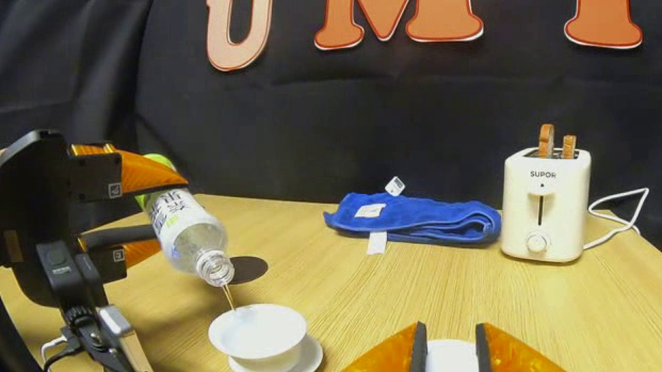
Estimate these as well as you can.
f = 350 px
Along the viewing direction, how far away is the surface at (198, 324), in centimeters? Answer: 34.6 cm from the camera.
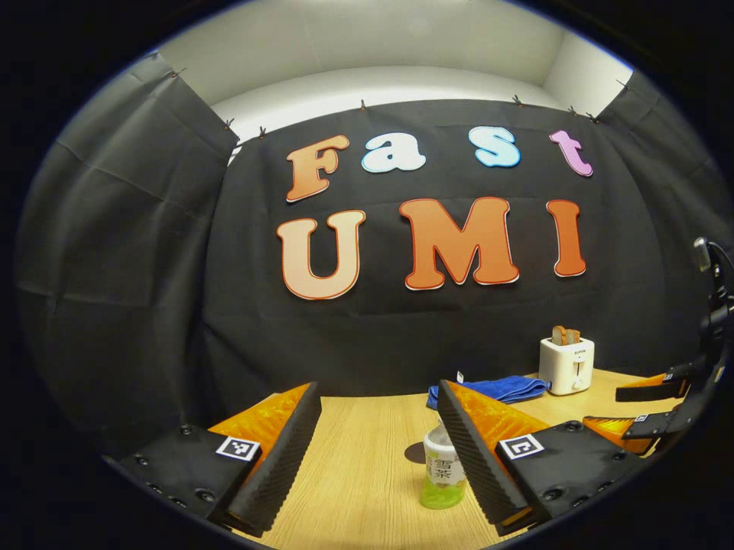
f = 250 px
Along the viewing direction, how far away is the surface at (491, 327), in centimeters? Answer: 64.1 cm from the camera.
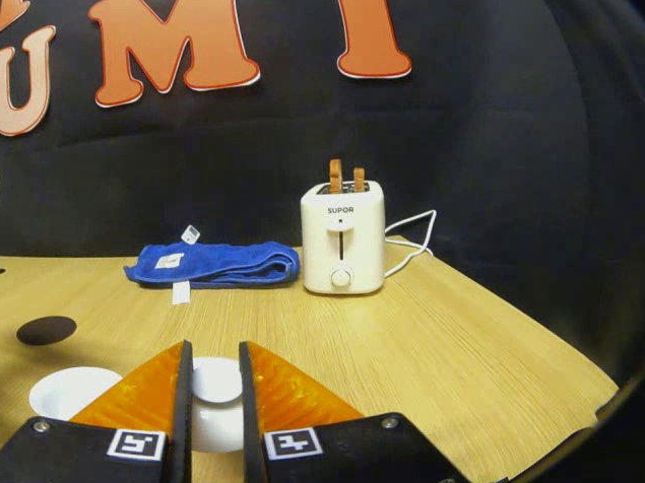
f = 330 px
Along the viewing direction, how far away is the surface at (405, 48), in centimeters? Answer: 51.6 cm from the camera.
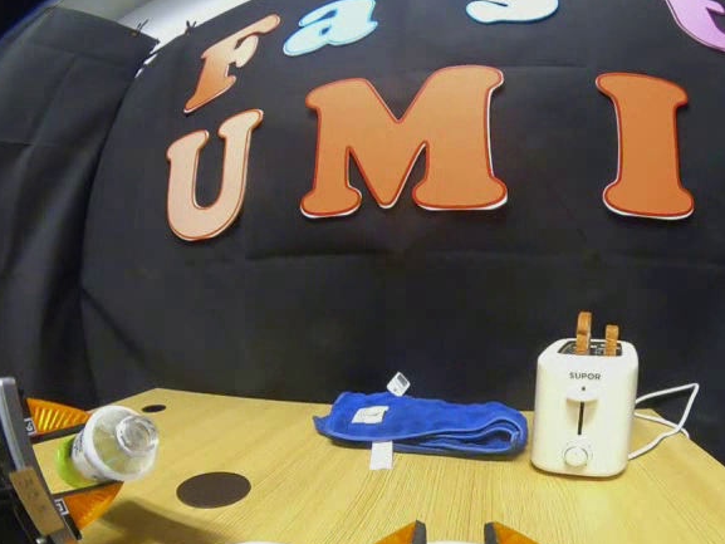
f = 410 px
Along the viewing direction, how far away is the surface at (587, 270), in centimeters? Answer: 53.6 cm from the camera.
